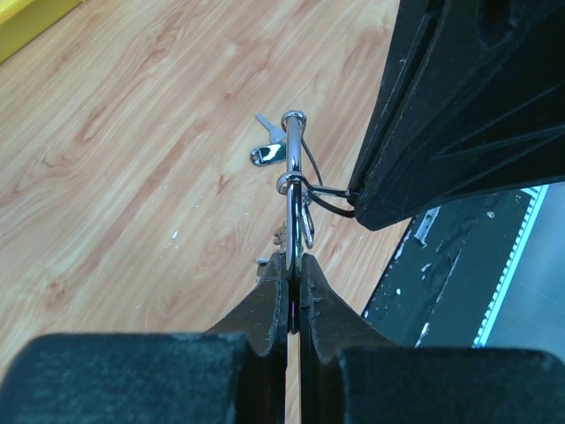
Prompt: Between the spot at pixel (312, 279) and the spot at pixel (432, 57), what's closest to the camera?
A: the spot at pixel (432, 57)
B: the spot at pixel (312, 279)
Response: A

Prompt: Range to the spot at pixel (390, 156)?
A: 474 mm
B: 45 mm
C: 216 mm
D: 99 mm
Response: D

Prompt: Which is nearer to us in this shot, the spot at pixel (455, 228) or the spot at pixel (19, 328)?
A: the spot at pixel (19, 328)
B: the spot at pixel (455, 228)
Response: A

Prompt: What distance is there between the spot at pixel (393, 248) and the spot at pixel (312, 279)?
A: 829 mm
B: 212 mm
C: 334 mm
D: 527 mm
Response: C

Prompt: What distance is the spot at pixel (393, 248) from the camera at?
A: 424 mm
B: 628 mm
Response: A

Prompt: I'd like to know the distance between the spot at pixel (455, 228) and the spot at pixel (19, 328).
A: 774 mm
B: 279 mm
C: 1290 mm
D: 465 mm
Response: D

